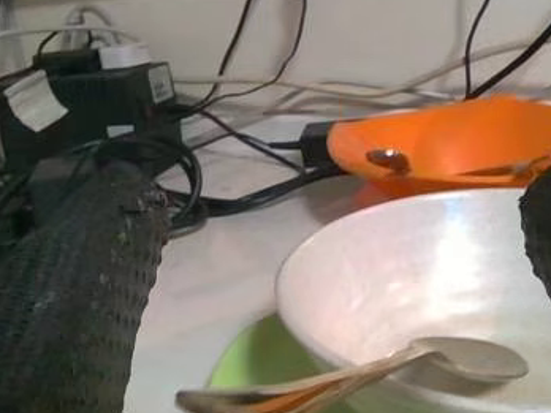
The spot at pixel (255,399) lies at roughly 13 cm from the camera.
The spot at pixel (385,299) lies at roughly 27 cm from the camera.
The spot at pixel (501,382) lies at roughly 24 cm from the camera.
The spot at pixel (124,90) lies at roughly 60 cm from the camera.
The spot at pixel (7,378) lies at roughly 6 cm from the camera.
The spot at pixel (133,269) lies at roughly 9 cm from the camera.
